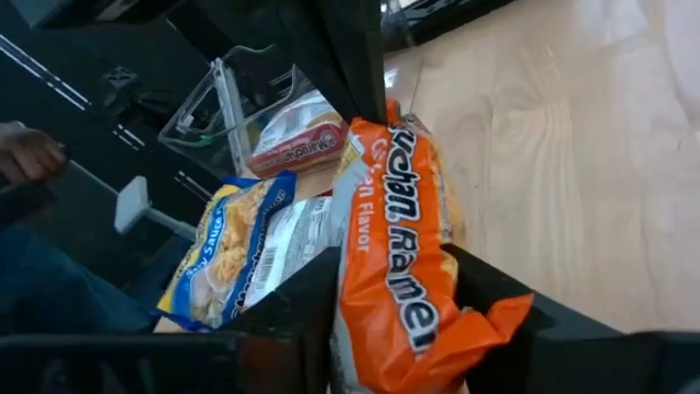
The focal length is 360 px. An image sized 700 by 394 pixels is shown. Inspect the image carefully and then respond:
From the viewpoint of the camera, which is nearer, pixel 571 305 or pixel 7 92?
pixel 571 305

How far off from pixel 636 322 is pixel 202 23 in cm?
49.7

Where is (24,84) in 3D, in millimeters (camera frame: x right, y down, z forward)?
(-1579, -555, 1693)

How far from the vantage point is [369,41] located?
0.108 metres

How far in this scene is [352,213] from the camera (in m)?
0.085

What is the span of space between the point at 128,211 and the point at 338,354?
3.402 ft

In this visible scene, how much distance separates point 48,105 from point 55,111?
1.34 inches

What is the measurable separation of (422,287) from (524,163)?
16.9 cm

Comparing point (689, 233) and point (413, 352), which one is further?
point (689, 233)

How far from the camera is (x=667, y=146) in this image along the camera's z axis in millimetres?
166

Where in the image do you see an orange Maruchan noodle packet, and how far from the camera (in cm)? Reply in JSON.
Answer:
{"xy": [399, 252], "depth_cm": 7.6}

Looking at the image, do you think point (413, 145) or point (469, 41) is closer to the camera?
point (413, 145)

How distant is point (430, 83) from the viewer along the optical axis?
0.330 metres

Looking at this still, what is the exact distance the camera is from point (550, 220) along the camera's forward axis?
0.584ft

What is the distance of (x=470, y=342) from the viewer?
62mm

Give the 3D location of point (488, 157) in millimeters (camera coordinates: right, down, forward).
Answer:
(89, -28, 229)

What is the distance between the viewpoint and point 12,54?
1636 mm

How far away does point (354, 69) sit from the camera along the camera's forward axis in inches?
4.45
